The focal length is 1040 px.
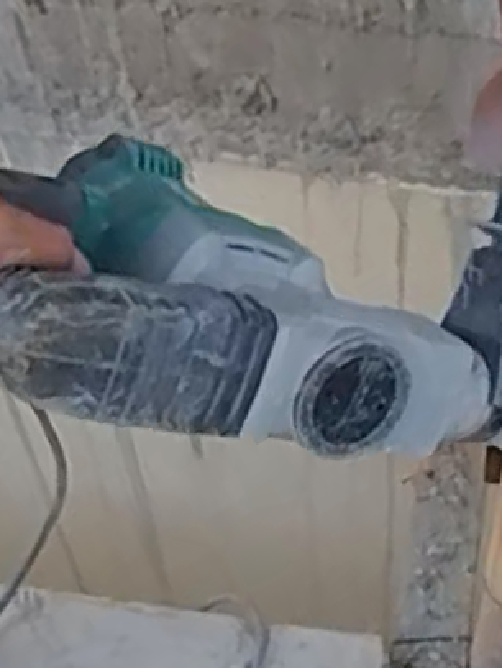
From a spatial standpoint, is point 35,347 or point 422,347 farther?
point 422,347

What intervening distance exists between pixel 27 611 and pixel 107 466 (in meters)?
0.680

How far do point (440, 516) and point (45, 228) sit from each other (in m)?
0.748

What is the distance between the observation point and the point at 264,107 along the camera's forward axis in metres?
1.089

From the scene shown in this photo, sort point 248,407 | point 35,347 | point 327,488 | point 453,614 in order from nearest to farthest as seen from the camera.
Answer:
point 35,347
point 248,407
point 453,614
point 327,488

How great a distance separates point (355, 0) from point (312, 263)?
506 millimetres

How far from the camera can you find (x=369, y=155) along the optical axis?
1083 mm

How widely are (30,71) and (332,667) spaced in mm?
668

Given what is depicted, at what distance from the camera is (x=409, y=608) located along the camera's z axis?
1.035 meters

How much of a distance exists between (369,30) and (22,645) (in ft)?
2.127

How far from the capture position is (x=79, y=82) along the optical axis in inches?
44.44

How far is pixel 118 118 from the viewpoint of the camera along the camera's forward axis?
1132mm

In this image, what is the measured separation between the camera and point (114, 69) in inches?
43.46

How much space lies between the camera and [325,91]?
1.055 meters

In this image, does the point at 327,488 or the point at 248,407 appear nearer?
the point at 248,407

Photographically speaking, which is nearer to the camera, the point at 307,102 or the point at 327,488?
the point at 307,102

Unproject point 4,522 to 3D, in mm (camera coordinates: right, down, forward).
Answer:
(-402, 313, 1755)

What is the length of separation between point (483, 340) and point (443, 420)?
0.188 feet

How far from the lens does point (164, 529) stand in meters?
1.693

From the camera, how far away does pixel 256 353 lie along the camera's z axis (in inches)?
18.72

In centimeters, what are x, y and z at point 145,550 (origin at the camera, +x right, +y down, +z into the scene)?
(-18.5, 38.1, 183.8)

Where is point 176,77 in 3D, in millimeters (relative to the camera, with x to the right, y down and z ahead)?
(-70, -249, 1090)

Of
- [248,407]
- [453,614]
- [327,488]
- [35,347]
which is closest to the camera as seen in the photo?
[35,347]
